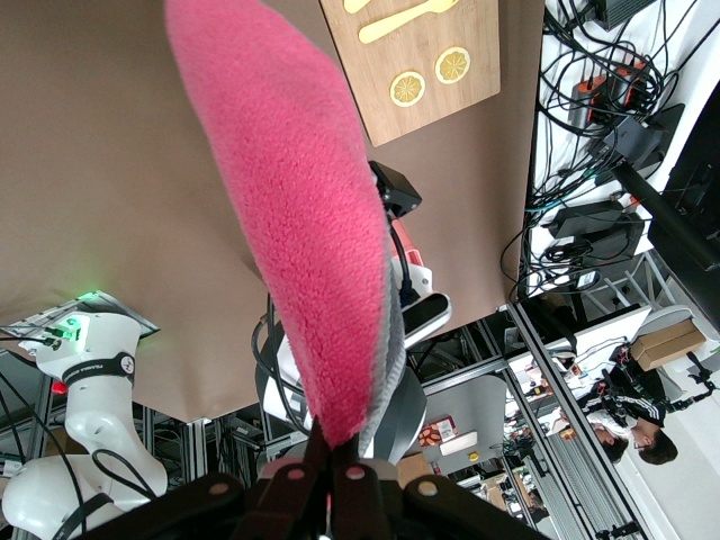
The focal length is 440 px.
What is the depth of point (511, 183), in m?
0.998
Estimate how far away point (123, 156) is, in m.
0.671
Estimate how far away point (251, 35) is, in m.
0.177
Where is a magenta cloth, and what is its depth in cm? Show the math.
Pixel: (271, 100)
Endpoints: (242, 227), (371, 177)
Apparent size = sqrt((371 - 242)^2 + (227 - 177)^2) = 138 px
Actual size: about 5.2 cm
Depth = focal length * actual size / apparent size = 440 * 5.2 / 138 = 16.6 cm
